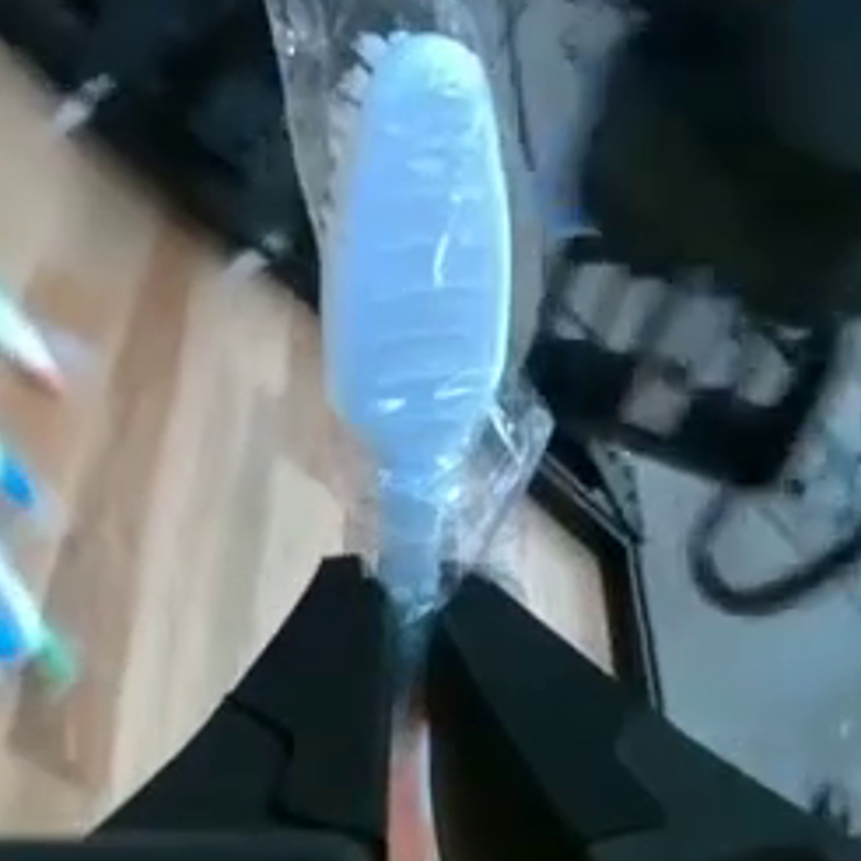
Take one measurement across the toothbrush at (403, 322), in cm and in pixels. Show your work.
Physical size ≈ 1.6 cm
Opposite edges: (323, 322), (505, 322)
Size in pixels = 505 - 323 = 182 px
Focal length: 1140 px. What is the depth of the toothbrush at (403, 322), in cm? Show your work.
Distance from the camera = focal length × physical size / size in pixels = 1140 × 1.6 / 182 = 10.0 cm
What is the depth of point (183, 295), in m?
0.498
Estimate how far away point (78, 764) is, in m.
0.345
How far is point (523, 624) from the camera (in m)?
0.089
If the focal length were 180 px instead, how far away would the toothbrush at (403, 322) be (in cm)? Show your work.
Distance from the camera = focal length × physical size / size in pixels = 180 × 1.6 / 182 = 1.6 cm
